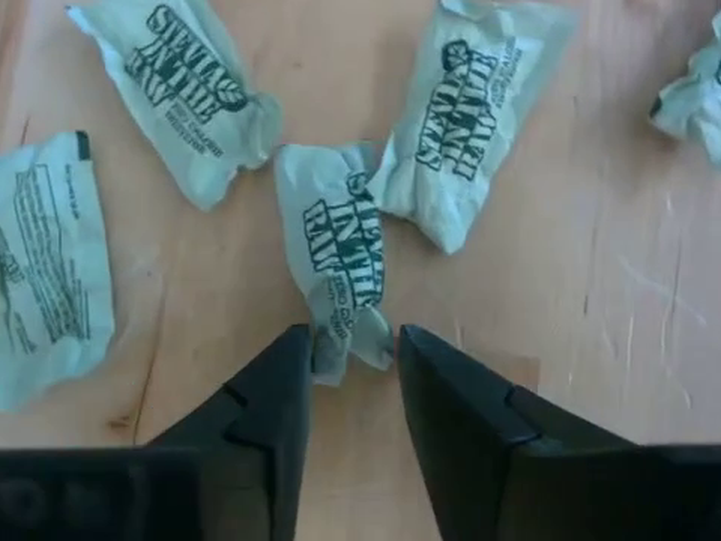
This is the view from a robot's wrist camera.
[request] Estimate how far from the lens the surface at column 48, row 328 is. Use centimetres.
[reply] 10.1 centimetres
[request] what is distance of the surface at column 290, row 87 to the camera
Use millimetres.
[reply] 113 millimetres
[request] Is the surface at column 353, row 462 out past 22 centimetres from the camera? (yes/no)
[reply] no
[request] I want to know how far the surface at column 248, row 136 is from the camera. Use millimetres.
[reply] 106 millimetres
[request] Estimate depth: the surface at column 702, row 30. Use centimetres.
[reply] 12.0 centimetres
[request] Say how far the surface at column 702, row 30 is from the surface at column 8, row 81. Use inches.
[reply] 6.5 inches
